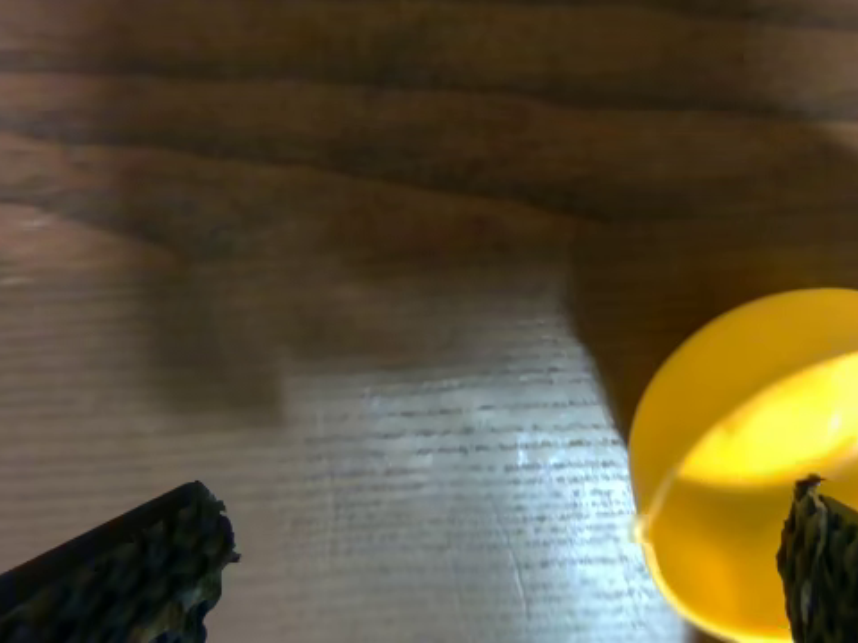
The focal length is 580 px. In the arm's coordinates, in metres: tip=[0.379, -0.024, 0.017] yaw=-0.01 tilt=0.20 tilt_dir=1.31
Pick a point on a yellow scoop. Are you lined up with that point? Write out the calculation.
Yellow scoop: pixel (810, 409)
Where the gripper would land: (499, 449)
Error right in the image ≈ 0.063 m
Error up in the image ≈ 0.011 m
Image right, in the arm's axes = (cos(yaw), sin(yaw)) = (cos(-0.01), sin(-0.01)) = (1.000, -0.010)
Image up, in the arm's axes = (-sin(yaw), cos(yaw)) = (0.010, 1.000)
Move = error right · image right + error up · image up = 0.063 · (1.000, -0.010) + 0.011 · (0.010, 1.000) = (0.063, 0.010) m
Goal = tip + move = (0.379, -0.024) + (0.063, 0.010) = (0.442, -0.014) m
Distance to move = √(0.063² + 0.010²) = 0.064 m
Lined up (within 0.02 m)? 0.064 ≥ 0.02, so no
